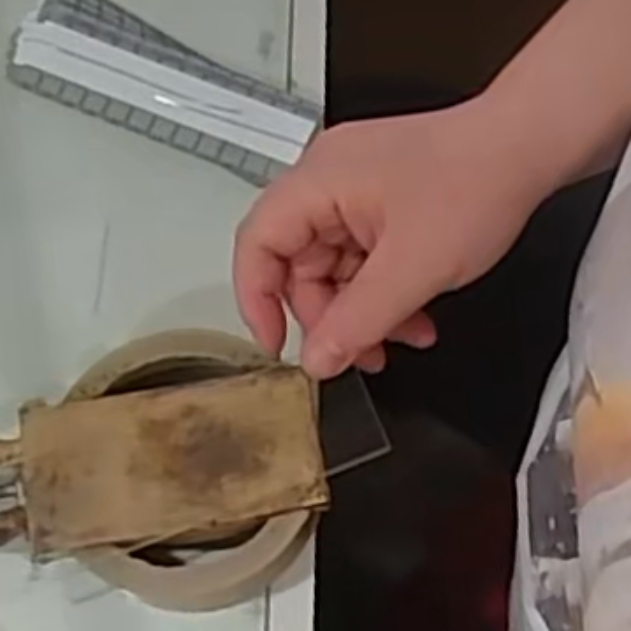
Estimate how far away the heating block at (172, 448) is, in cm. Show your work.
Endpoints: (21, 493), (319, 440)
True size ≈ 10.5 cm
Apparent size = √((319 − 21)² + (493 − 440)²) = 303 px
Focal length ≈ 1120 px
Depth = focal length × true size / apparent size = 1120 × 10.5 / 303 = 38.8 cm
